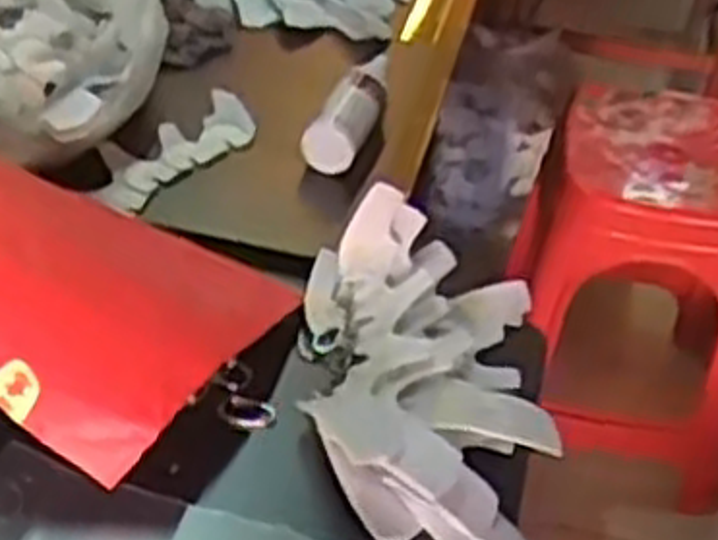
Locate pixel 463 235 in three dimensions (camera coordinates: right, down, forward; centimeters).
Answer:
(18.6, -6.1, 233.9)

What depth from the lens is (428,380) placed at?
2.463ft

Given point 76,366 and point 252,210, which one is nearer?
point 76,366

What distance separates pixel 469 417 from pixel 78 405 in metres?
0.212

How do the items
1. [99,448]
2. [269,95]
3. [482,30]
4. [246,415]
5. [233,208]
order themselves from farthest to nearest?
1. [482,30]
2. [269,95]
3. [233,208]
4. [246,415]
5. [99,448]

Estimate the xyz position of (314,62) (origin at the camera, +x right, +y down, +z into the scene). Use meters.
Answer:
(-0.037, -0.169, 1.080)

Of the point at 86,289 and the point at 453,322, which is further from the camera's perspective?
the point at 453,322

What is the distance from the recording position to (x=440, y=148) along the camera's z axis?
2296 mm

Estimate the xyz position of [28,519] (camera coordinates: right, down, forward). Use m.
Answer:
(-0.180, 0.135, 0.693)

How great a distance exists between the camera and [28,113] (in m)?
0.879

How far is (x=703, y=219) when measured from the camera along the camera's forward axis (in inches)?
60.64

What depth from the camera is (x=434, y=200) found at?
7.690 ft

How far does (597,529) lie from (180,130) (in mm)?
986

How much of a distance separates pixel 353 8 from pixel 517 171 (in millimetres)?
1117

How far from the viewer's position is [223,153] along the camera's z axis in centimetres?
94.3

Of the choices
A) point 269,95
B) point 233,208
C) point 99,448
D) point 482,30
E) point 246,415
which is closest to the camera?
point 99,448

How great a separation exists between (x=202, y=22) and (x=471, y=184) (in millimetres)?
1222

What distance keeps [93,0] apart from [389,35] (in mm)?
250

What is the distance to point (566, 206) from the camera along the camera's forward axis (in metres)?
1.553

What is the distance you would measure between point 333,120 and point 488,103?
4.543ft

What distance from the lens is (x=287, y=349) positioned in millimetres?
805

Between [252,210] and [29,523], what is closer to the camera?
[29,523]

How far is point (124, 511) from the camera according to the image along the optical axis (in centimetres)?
69.7
